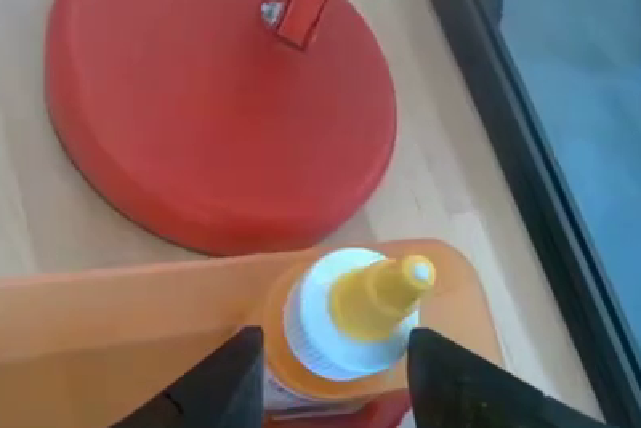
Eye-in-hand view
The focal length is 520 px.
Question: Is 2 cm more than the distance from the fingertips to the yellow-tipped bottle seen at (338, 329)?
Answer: Yes.

